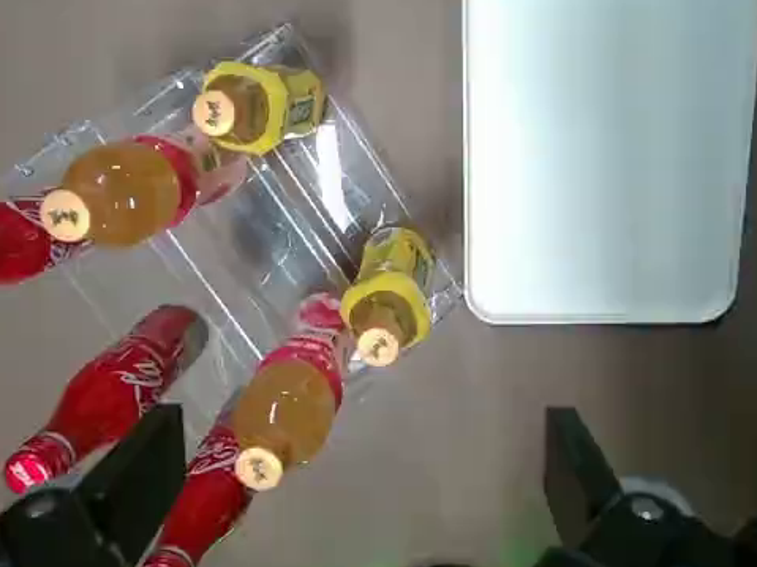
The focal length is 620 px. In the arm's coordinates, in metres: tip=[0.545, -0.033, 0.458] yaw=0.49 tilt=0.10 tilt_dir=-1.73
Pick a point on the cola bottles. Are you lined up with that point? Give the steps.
Cola bottles: at (106, 395)
Spot straight below the gripper: (427, 174)
Gap right in the image ≈ -0.187 m
Gap up in the image ≈ -0.101 m
Image right, in the arm's axes = (cos(yaw), sin(yaw)) = (cos(0.49), sin(0.49)) = (0.882, 0.471)
Image up, in the arm's axes = (-sin(yaw), cos(yaw)) = (-0.471, 0.882)
Move = gap right × image right + gap up × image up = -0.187 × (0.882, 0.471) + (-0.101) × (-0.471, 0.882) = (-0.117, -0.177) m
New position = tip + move = (0.545, -0.033) + (-0.117, -0.177) = (0.428, -0.210) m
Distance to move = √((-0.117)² + (-0.177)²) = 0.212 m
Lined up (within 0.02 m)? 0.212 ≥ 0.02, so no
